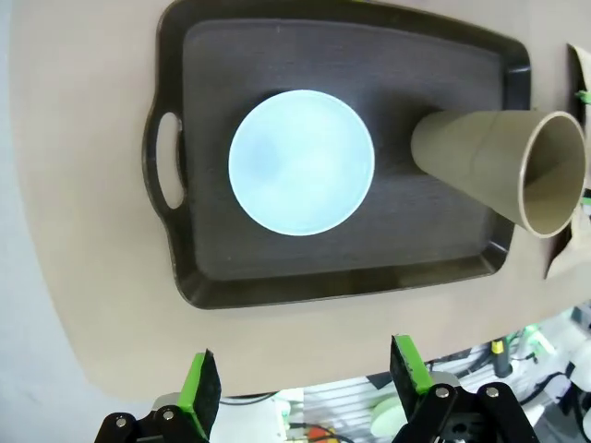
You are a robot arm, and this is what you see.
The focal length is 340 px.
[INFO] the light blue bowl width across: 0.130 meters.
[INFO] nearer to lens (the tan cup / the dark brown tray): The tan cup.
